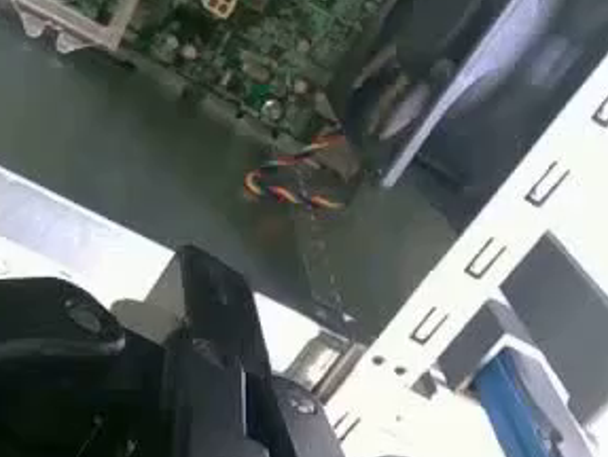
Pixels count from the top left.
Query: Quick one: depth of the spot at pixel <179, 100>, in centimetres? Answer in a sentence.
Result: Measured from the camera, the spot at pixel <179, 100> is 34.3 centimetres away.
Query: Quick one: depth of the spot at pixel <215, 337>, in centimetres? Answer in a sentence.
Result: Measured from the camera, the spot at pixel <215, 337> is 12.4 centimetres away.
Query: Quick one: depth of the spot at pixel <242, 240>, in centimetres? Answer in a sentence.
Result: Measured from the camera, the spot at pixel <242, 240> is 25.2 centimetres away.
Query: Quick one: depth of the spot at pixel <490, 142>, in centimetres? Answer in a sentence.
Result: Measured from the camera, the spot at pixel <490, 142> is 21.5 centimetres away.
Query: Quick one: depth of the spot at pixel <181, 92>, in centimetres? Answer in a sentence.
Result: Measured from the camera, the spot at pixel <181, 92> is 34.9 centimetres away.
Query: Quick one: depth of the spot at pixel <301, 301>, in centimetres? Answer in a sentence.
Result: Measured from the camera, the spot at pixel <301, 301> is 23.8 centimetres away.
